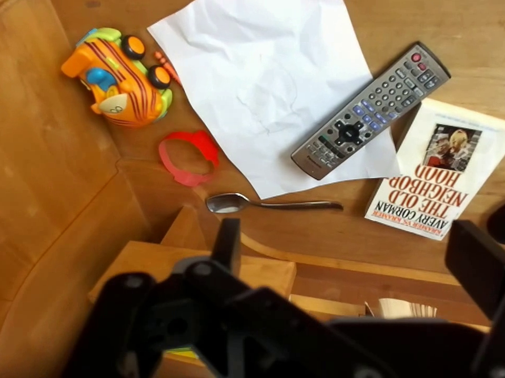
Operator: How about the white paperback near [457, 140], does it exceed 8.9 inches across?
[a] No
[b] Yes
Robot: [a] No
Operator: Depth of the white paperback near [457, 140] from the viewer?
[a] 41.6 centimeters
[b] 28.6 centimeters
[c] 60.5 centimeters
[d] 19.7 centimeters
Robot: [a] 41.6 centimeters
